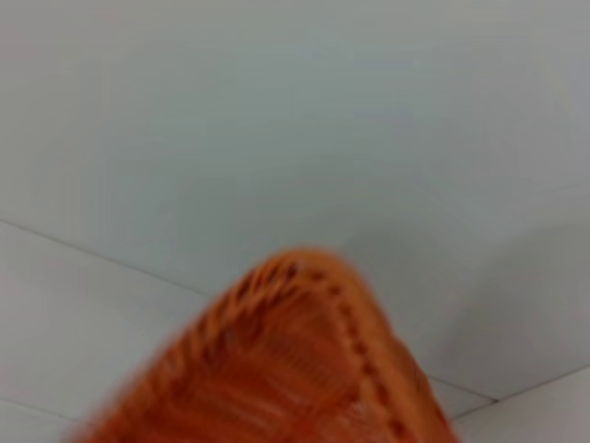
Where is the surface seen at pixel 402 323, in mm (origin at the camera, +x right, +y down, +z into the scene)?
(63, 63, 349)

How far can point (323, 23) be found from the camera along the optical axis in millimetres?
198

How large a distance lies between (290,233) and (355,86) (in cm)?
10.0

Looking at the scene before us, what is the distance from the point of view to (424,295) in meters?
0.322

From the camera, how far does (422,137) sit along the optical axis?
0.233m

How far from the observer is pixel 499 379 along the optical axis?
384mm

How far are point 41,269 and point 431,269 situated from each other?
239 millimetres

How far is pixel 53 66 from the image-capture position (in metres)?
0.227

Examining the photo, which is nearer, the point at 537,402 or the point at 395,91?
the point at 395,91

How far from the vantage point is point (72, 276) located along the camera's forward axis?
35.6 centimetres

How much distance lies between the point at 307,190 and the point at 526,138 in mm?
98

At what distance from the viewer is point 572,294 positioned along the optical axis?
0.995 ft

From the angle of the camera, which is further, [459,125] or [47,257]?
[47,257]

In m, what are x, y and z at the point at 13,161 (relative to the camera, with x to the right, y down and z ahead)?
(-0.141, -0.030, 0.276)

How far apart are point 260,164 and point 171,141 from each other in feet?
0.135

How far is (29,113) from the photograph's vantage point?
0.249 m

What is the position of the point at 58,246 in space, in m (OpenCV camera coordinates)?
(-0.143, 0.014, 0.332)

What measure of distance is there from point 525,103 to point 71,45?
0.176 m

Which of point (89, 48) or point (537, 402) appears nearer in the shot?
point (89, 48)

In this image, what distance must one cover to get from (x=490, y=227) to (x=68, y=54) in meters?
0.201

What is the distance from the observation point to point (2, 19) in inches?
8.33
